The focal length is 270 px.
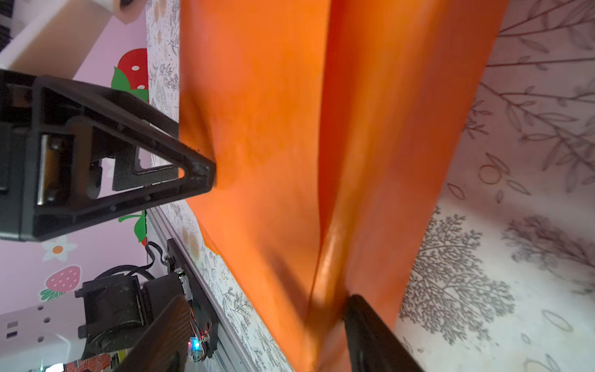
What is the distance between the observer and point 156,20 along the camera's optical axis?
1.355 ft

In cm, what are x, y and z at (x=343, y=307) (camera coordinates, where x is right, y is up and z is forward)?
(1.4, -3.7, 9.6)

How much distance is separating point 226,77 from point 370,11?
0.070 metres

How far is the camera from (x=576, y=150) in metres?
0.100

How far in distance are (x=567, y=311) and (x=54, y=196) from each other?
0.203m

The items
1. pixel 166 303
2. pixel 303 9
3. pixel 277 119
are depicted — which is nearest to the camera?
pixel 303 9

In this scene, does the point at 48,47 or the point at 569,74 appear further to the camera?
the point at 48,47

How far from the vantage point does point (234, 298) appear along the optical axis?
0.325m

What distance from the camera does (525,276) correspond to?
4.63 inches

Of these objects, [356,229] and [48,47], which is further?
[48,47]

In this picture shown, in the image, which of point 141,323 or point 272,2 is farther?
point 141,323

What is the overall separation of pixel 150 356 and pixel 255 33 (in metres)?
0.094

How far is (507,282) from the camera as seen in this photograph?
4.81 inches

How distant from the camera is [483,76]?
0.112 meters

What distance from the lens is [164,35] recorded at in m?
0.392

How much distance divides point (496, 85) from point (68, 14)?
19.7cm

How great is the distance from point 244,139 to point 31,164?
8.8 centimetres

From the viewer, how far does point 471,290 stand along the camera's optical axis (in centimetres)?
13.3

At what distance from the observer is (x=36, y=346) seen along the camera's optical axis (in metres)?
0.281

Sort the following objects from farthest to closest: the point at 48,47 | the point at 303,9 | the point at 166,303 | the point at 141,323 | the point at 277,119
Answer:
the point at 166,303, the point at 141,323, the point at 48,47, the point at 277,119, the point at 303,9

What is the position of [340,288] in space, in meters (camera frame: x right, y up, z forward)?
(0.013, -0.029, 0.090)

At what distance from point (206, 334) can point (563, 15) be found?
43.1 cm

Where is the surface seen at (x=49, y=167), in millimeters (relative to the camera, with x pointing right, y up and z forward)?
(-106, 7, 104)
